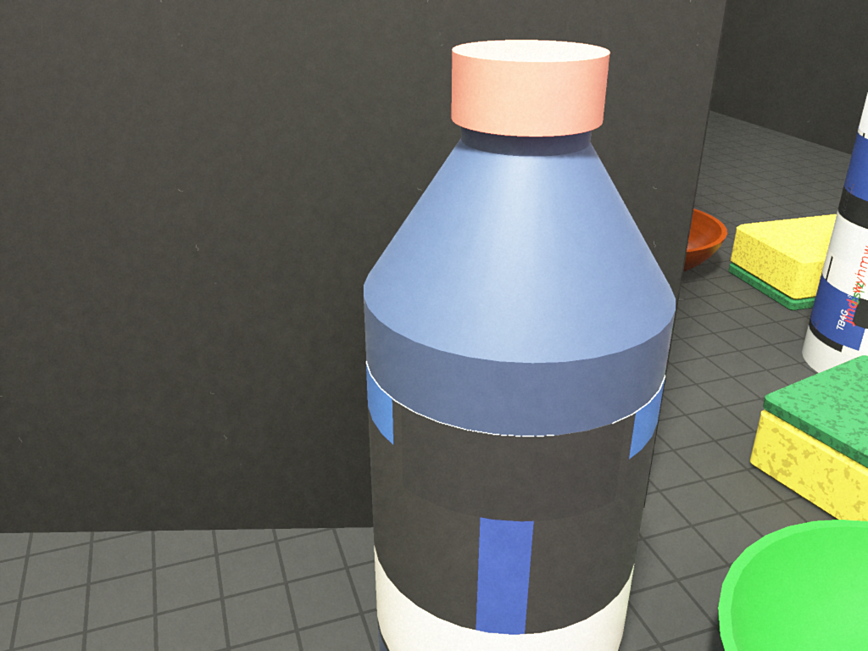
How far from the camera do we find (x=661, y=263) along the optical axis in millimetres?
222

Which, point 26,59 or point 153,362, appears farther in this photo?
point 153,362

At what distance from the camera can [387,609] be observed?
193mm

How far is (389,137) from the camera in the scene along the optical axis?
20.4 centimetres

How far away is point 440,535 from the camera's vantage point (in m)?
0.164

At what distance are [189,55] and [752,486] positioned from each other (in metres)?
0.240

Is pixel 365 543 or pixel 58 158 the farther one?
pixel 365 543

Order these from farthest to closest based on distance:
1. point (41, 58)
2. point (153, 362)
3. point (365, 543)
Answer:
point (365, 543)
point (153, 362)
point (41, 58)

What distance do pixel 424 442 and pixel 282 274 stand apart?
86mm

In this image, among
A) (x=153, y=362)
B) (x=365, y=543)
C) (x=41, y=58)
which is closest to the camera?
(x=41, y=58)

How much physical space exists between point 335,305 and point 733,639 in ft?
0.455

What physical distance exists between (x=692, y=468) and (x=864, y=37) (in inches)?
22.47

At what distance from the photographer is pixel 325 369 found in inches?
9.28

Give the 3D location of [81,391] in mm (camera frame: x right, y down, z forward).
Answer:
(-109, 20, 237)

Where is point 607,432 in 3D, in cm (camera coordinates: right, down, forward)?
(3.4, 2.1, 15.1)

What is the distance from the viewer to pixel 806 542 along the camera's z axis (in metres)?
0.227

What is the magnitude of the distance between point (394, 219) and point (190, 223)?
0.057 m

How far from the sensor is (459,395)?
14.6cm

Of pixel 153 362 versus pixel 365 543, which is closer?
pixel 153 362

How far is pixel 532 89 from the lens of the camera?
136 mm

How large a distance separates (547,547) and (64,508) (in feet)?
0.584

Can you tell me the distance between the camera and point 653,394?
6.27 inches

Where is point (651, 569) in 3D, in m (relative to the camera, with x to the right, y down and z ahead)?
(0.071, 0.079, 0.248)
